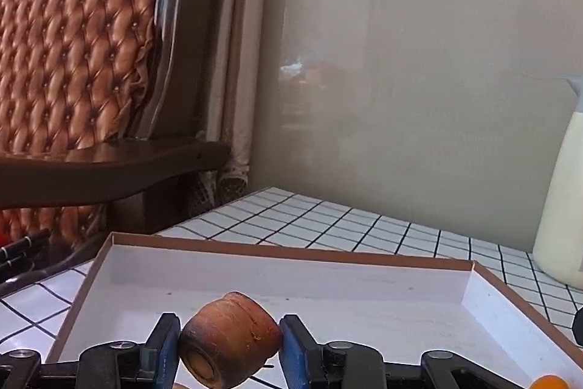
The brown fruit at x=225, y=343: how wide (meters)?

0.030 meters

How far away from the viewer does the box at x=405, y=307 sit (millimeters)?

372 millimeters

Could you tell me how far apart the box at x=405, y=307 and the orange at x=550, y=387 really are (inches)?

6.4 inches

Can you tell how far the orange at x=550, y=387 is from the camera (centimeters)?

21.9 centimeters

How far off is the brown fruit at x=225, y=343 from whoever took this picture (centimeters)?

13.2 centimeters

